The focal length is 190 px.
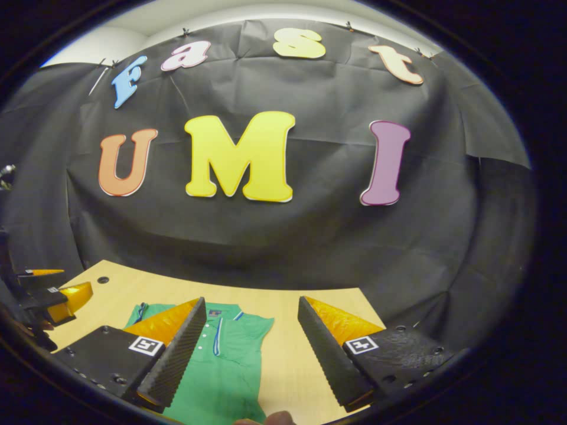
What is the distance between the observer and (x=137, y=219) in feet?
1.825

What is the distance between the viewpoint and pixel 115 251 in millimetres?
590

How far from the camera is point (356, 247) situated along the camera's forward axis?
1.964 ft

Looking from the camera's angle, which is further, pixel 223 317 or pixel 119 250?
pixel 119 250

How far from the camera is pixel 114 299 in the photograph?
1.133 feet

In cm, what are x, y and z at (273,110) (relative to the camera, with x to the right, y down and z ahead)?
(-1.7, -35.1, 49.0)

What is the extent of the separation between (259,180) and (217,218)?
0.192m

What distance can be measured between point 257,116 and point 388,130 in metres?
0.406

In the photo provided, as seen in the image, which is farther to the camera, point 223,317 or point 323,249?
point 323,249

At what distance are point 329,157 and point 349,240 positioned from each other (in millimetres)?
303

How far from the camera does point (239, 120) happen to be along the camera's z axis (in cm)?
50.1

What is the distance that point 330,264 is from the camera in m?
0.621

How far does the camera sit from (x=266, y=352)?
341 millimetres

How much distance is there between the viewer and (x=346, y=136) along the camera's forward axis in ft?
1.624

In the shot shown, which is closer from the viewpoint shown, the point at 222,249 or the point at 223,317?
the point at 223,317

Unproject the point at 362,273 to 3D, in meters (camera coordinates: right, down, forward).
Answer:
(0.306, 0.249, 0.628)

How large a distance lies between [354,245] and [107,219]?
1.007 meters

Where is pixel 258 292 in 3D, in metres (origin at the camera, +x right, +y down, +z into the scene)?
(-0.077, 0.318, 0.601)

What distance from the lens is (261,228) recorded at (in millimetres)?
577

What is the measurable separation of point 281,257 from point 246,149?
1.340 feet

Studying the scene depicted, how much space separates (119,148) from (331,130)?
2.603 ft
